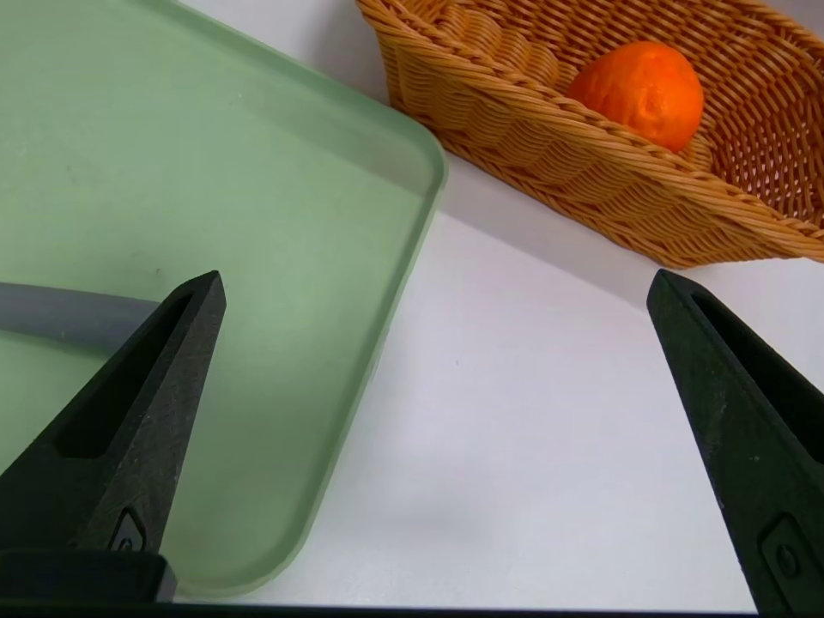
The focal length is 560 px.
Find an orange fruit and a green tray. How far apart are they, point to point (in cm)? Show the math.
Orange fruit: at (639, 87), depth ≈ 29.6 cm
Green tray: at (112, 153), depth ≈ 27.9 cm
Offset across the image ≈ 27.6 cm
Depth offset = 29.6 − 27.9 = 1.7 cm
Straight-line distance = √(offset across the image² + depth offset²) = √(27.6² + 1.7²) = 27.7 cm
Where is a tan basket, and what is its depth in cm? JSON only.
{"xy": [749, 198], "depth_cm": 26.8}
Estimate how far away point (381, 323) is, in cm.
28.2
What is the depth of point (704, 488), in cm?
29.6
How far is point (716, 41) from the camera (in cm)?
37.0
